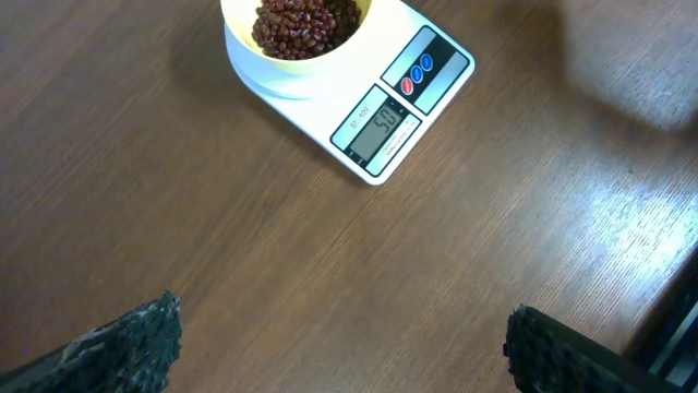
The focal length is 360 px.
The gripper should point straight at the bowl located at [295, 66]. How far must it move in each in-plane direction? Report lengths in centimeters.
left 4.1 centimeters, up 4.4 centimeters

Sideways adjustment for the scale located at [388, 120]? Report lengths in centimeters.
right 3.6 centimeters

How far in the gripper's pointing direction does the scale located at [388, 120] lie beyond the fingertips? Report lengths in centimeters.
24.6 centimeters

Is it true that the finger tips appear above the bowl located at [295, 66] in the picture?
no

